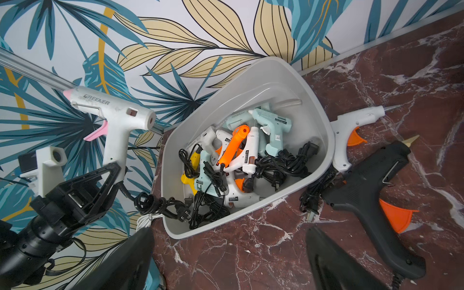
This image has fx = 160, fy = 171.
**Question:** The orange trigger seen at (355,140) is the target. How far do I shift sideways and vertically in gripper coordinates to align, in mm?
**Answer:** Go 245 mm to the right and 49 mm down.

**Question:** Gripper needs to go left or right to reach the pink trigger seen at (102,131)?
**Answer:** My answer: left.

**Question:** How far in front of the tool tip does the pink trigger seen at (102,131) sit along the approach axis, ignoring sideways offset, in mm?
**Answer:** Estimated 228 mm.

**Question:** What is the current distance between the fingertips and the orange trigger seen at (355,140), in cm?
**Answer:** Around 33.5 cm, I'd say.

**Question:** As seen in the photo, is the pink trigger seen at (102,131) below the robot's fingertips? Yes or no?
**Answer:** No.

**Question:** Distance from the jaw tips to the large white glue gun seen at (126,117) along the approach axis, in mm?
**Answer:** Still 222 mm.

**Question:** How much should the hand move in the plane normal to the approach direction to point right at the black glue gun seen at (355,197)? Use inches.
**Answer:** The alignment correction needed for the black glue gun seen at (355,197) in gripper coordinates is 8.3 in to the right and 4.3 in down.

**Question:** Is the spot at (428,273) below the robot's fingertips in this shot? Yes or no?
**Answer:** Yes.

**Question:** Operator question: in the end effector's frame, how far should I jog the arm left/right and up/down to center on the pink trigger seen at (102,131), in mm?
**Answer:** Aligning the claw with the pink trigger seen at (102,131) in the gripper frame takes 247 mm to the left and 35 mm down.

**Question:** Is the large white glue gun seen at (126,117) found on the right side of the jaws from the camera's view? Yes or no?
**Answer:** no

